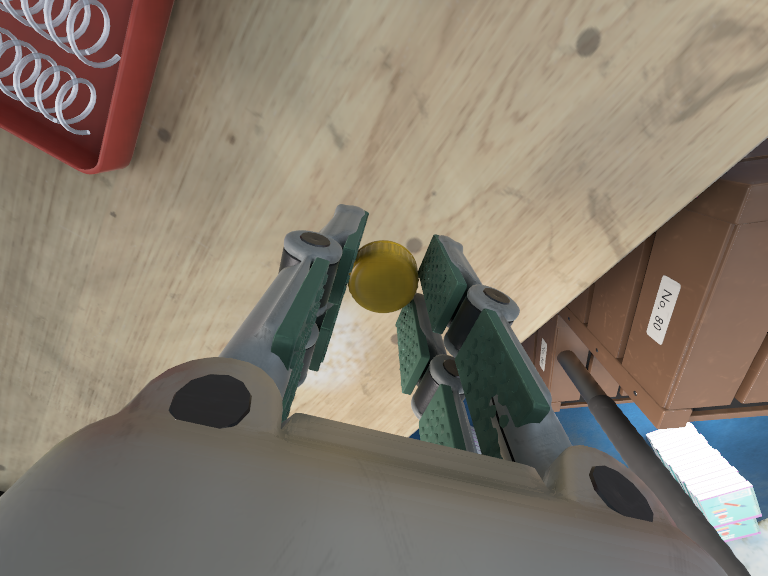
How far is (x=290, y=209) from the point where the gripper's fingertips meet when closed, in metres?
0.137

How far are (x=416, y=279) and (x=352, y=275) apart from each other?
0.089 ft

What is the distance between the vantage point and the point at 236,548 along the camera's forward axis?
0.025 meters

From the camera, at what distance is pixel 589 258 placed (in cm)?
24.6

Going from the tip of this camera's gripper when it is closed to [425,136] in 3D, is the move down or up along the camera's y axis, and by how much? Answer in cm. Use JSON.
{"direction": "up", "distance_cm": 10.1}

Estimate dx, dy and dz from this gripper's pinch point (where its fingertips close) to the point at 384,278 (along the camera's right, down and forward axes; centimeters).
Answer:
(0.1, -0.6, 0.4)

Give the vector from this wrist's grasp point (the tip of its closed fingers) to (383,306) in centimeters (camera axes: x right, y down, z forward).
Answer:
(0.0, 0.7, 1.0)

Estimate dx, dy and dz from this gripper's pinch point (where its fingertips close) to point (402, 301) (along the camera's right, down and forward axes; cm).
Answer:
(0.9, 0.4, 0.9)

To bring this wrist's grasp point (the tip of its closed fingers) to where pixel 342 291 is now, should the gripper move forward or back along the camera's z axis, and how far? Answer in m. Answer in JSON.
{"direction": "back", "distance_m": 0.031}

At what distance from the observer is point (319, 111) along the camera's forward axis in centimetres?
20.1

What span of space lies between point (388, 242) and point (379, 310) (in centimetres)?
3.0

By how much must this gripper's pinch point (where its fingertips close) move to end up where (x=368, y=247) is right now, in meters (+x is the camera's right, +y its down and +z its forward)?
(-0.006, -0.019, 0.005)

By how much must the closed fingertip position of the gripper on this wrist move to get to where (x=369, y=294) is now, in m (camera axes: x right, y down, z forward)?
(-0.006, 0.001, 0.008)

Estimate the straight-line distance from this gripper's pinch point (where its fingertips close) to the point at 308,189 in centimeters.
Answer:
13.1

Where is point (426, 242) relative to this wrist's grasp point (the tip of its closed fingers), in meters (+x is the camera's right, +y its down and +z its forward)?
(0.033, -0.037, 0.113)

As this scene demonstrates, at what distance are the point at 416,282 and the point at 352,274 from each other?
0.090ft

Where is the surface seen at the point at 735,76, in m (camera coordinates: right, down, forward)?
(0.211, -0.127, 0.188)

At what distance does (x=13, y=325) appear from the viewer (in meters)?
0.287

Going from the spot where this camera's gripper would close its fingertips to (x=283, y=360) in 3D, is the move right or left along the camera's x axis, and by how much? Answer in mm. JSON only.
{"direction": "left", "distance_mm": 16}

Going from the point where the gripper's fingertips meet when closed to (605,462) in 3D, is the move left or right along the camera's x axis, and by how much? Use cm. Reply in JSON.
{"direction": "right", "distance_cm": 3.5}
